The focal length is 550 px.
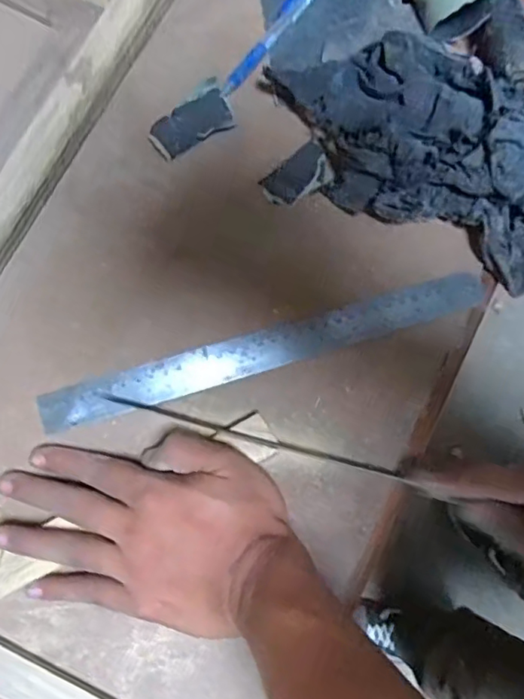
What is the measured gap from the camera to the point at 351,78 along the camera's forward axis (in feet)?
1.29

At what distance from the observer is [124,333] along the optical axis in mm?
383

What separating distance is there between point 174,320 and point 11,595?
0.20m

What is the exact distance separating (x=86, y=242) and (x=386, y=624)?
952 mm

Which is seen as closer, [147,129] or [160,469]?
[160,469]

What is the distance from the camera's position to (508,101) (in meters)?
0.39

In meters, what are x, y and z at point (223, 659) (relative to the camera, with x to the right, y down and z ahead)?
(-0.025, 0.198, 0.349)

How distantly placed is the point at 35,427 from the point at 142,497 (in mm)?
97

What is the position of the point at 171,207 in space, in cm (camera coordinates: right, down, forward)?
(-6.7, -10.5, 40.2)

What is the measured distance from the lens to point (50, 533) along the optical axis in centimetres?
33.9

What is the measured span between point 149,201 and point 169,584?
0.26 m

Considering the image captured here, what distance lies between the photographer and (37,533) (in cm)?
33.9

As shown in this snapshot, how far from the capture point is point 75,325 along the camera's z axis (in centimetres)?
38.2

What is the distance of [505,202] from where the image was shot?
1.277 feet

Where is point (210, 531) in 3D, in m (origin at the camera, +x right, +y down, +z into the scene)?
(-0.031, 0.108, 0.324)

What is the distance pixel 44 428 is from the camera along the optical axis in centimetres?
36.9

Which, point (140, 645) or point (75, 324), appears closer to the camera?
point (140, 645)

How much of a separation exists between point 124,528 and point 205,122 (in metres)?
0.29

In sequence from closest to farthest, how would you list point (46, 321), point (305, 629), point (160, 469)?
point (305, 629), point (160, 469), point (46, 321)

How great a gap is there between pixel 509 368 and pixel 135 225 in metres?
1.02

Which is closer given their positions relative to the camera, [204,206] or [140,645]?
[140,645]

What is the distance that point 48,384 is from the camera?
375 millimetres

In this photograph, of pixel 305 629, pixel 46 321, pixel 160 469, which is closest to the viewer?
pixel 305 629
